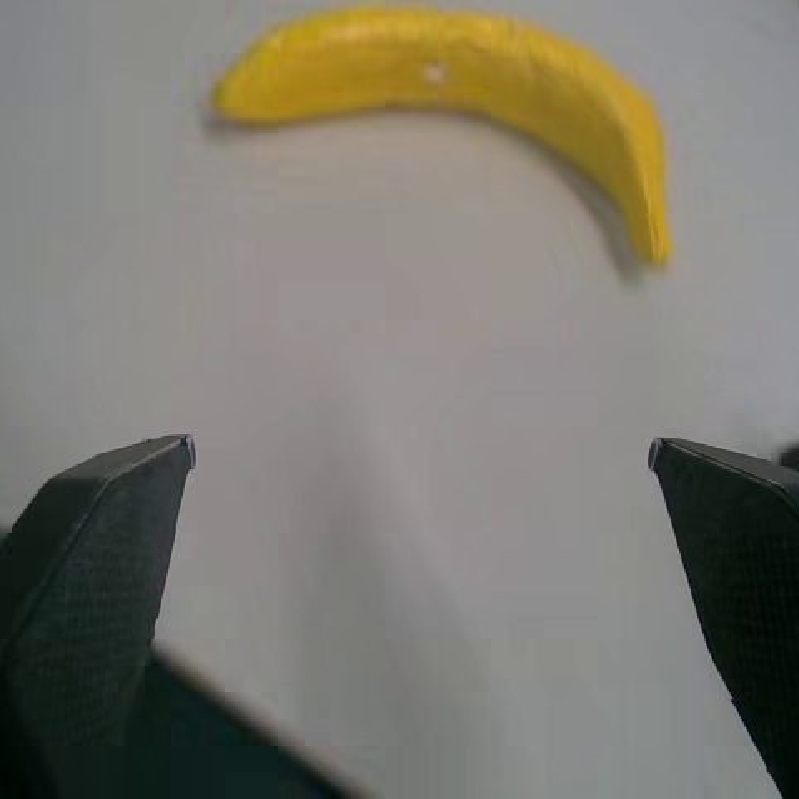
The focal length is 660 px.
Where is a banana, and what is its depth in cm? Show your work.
Position in the image: (468, 75)
Opposite edges: (265, 35), (665, 175)
Span in pixels = √((665 - 265)² + (175 - 35)²) = 424 px
Actual span ≈ 13.5 cm
Depth = focal length · actual span / span in pixels = 660 · 13.5 / 424 = 21.0 cm
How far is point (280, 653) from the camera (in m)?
0.14
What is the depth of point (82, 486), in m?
0.07
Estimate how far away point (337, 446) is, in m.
0.17
